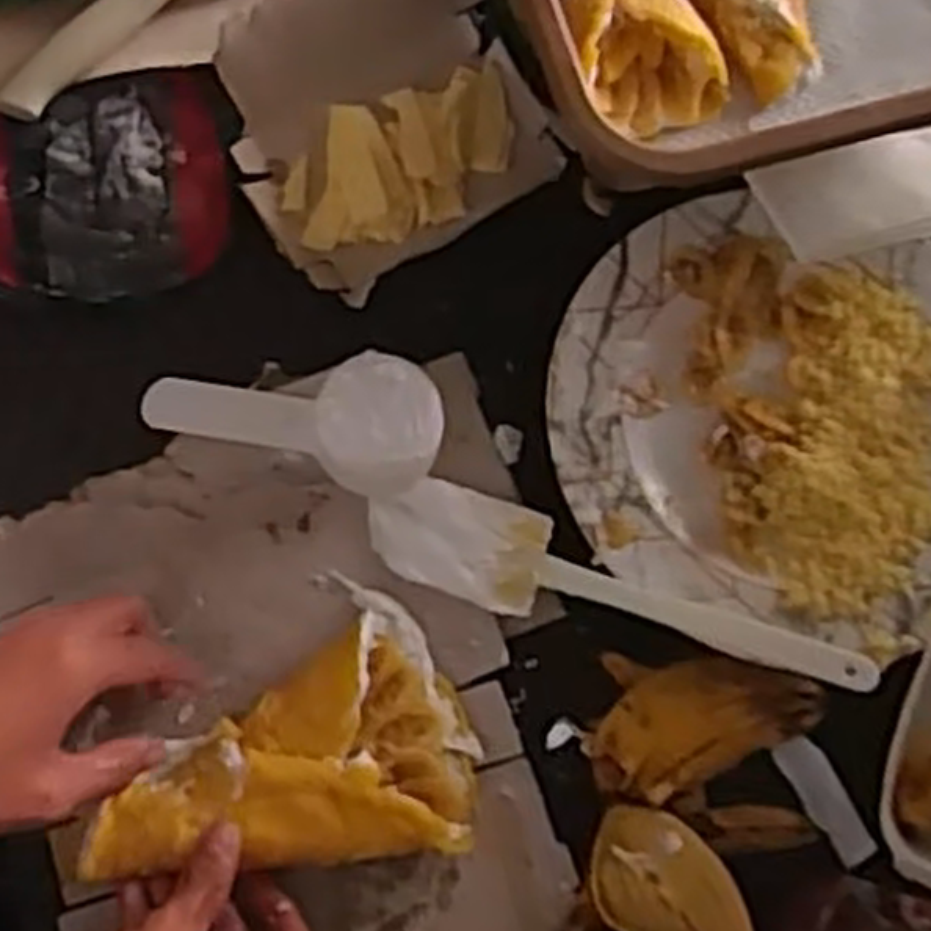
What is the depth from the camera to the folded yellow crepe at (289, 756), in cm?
56.2
